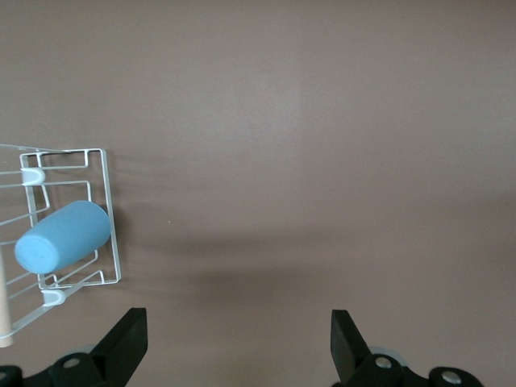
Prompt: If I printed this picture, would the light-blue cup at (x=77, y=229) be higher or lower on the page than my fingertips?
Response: The light-blue cup at (x=77, y=229) is higher in the picture.

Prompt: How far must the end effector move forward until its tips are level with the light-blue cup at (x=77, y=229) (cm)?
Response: The light-blue cup at (x=77, y=229): 24.7 centimetres.

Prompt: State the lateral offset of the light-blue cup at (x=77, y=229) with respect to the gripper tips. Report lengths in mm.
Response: I'd say 232 millimetres to the left.

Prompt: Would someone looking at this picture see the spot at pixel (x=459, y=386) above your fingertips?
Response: No.

